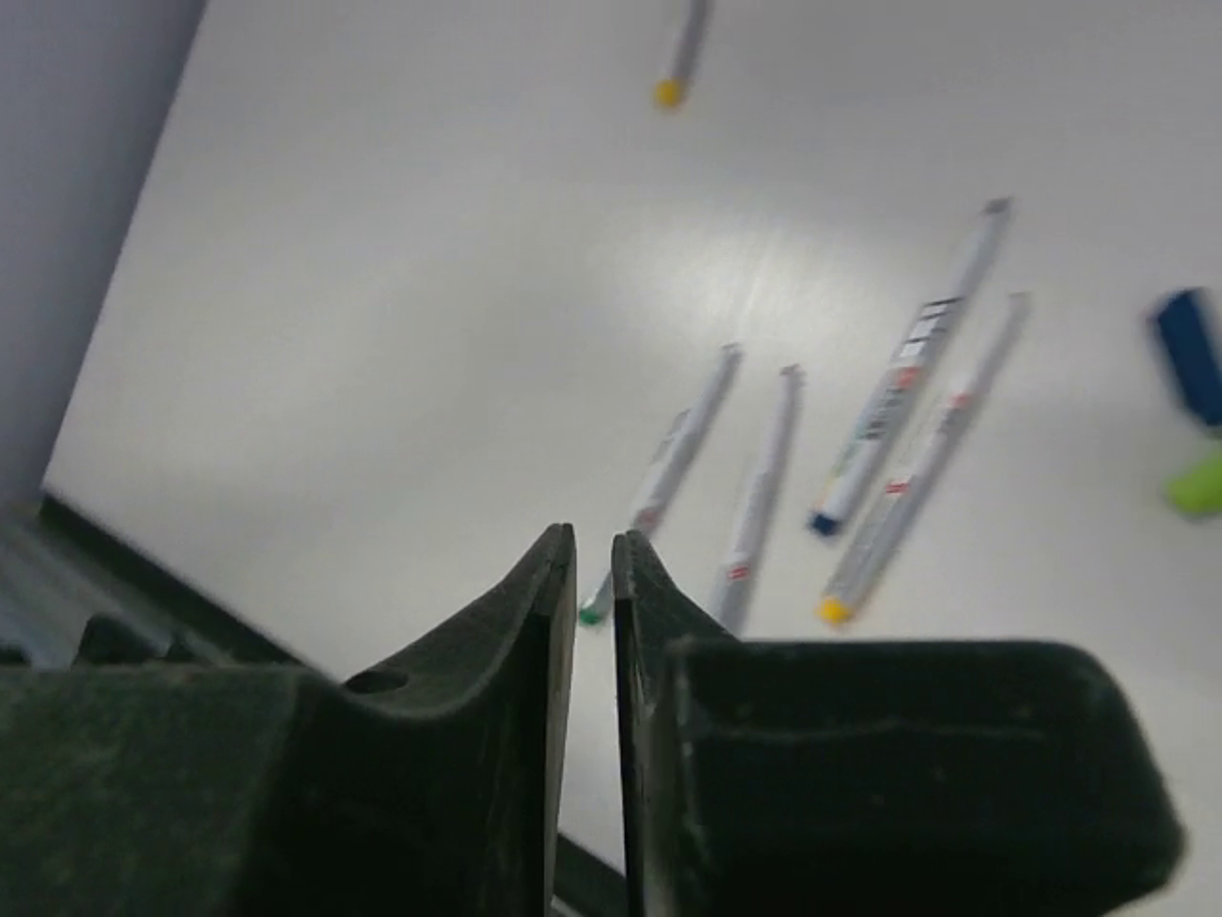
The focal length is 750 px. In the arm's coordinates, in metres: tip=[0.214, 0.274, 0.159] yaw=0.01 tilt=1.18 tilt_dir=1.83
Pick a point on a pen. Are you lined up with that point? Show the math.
Pen: pixel (913, 362)
Going straight down, the gripper lands at: (826, 578)
Error right in the picture ≈ 0.038 m
Error up in the picture ≈ 0.074 m
Picture right, in the arm's axes = (cos(yaw), sin(yaw)) = (cos(0.01), sin(0.01)) = (1.000, 0.010)
Picture up, in the arm's axes = (-sin(yaw), cos(yaw)) = (-0.010, 1.000)
Move = error right × picture right + error up × picture up = 0.038 × (1.000, 0.010) + 0.074 × (-0.010, 1.000) = (0.037, 0.074) m
Goal = tip + move = (0.214, 0.274) + (0.037, 0.074) = (0.251, 0.348) m
Distance to move = √(0.037² + 0.074²) = 0.083 m
Lined up (within 0.02 m)? 0.083 ≥ 0.02, so no
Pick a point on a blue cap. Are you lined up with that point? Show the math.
Blue cap: pixel (1180, 323)
Going straight down, the gripper lands at: (826, 578)
Error right in the picture ≈ 0.116 m
Error up in the picture ≈ 0.072 m
Picture right, in the arm's axes = (cos(yaw), sin(yaw)) = (cos(0.01), sin(0.01)) = (1.000, 0.010)
Picture up, in the arm's axes = (-sin(yaw), cos(yaw)) = (-0.010, 1.000)
Move = error right × picture right + error up × picture up = 0.116 × (1.000, 0.010) + 0.072 × (-0.010, 1.000) = (0.115, 0.073) m
Goal = tip + move = (0.214, 0.274) + (0.115, 0.073) = (0.329, 0.347) m
Distance to move = √(0.115² + 0.073²) = 0.136 m
Lined up (within 0.02 m)? 0.136 ≥ 0.02, so no
